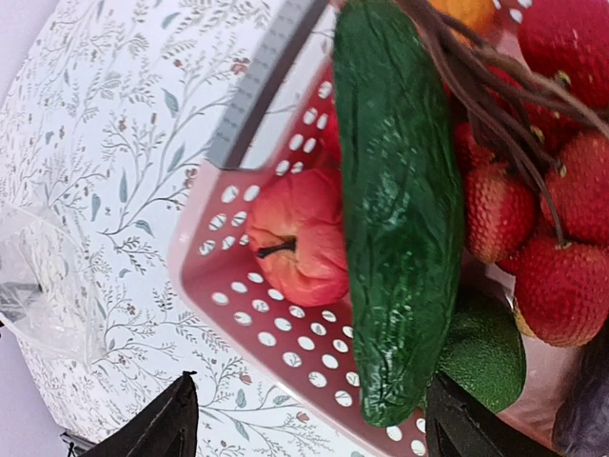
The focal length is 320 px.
### To aim straight at the cucumber at (402, 190), how far up or down in the gripper's frame should the gripper travel (cm)?
up by 5.7

### How far forward along the gripper's pointing direction does the cucumber at (402, 190) sit relative to the gripper's fingertips (cm)? Leave out the unit.
2.7

### Going 6 cm along the direction the fingers point: short of the pink basket at (301, 347) still? Return a boolean.
False

### Side of the cucumber at (402, 190) with respect to the end effector: left or right?
right

### How far should you strafe to line up with the pink basket at (301, 347) (cm)?
left by 0.4

